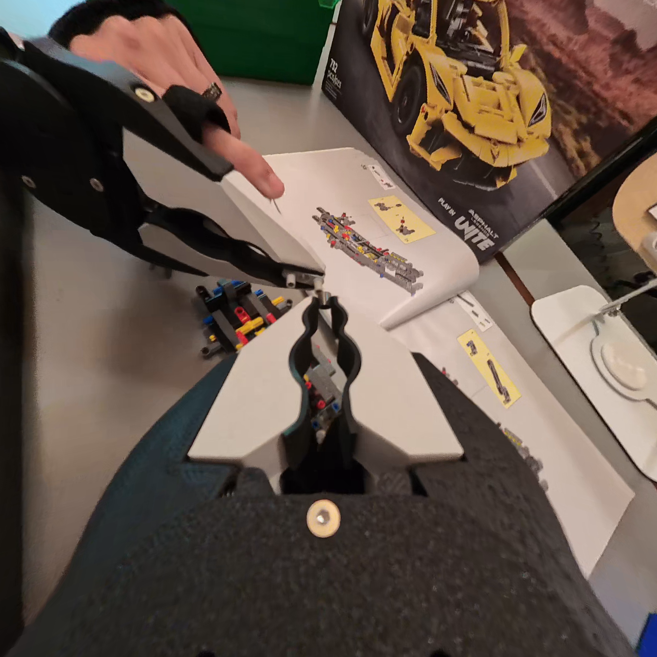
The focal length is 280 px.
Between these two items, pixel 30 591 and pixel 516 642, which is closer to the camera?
pixel 516 642

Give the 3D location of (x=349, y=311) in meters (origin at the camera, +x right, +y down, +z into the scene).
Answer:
(0.009, -0.007, 0.119)

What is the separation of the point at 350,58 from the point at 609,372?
0.536m

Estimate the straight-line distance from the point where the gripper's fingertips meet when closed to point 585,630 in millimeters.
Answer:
132

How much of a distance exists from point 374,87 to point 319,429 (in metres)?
0.449

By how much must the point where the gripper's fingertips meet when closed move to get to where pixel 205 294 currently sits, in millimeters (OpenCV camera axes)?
(-103, -14, 80)

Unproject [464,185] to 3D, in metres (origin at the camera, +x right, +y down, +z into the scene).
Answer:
(0.168, -0.176, 0.341)

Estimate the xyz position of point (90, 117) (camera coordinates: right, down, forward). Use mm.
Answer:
(-96, -85, 111)

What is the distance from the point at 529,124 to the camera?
0.272 m

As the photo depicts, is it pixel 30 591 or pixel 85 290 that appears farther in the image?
pixel 85 290

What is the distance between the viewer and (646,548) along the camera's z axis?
255mm

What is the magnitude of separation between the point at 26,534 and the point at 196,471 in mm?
189

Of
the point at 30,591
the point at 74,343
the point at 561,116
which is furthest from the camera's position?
the point at 561,116

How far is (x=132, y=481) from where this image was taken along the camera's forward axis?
59mm

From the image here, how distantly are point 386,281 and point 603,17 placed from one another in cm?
25.6

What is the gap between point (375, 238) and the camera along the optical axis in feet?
1.064

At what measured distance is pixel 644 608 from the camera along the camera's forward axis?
0.230 metres

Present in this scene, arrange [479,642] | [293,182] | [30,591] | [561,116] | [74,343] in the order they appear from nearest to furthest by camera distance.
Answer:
[479,642] → [30,591] → [74,343] → [561,116] → [293,182]

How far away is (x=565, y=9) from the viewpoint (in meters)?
0.226

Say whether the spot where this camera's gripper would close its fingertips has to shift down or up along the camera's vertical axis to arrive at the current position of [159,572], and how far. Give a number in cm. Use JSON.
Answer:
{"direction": "down", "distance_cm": 5.4}

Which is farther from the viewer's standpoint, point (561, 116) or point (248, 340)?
point (561, 116)

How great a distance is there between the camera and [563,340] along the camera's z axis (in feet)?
1.129

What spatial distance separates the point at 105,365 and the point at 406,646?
0.784 feet

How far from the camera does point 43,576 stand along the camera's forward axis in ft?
0.490

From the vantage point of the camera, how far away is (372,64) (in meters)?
0.368

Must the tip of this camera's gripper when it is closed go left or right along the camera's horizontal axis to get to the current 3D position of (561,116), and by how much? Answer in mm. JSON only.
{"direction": "right", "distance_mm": 214}

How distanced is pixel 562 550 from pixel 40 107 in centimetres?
20.7
